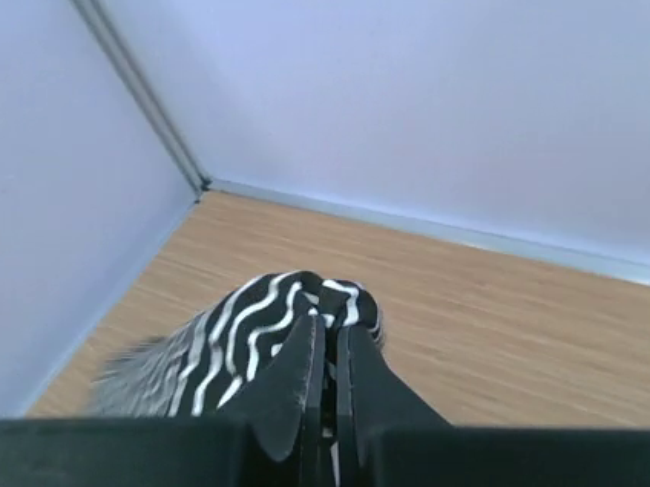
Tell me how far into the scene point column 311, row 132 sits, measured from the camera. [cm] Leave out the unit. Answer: 81.5
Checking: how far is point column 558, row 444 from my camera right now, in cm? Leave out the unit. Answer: 3.3
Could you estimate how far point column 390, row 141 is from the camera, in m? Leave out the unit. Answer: 0.747
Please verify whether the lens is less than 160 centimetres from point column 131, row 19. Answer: Yes
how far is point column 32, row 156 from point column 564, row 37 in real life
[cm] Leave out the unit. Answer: 68.5
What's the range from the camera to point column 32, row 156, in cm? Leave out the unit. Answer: 82.8
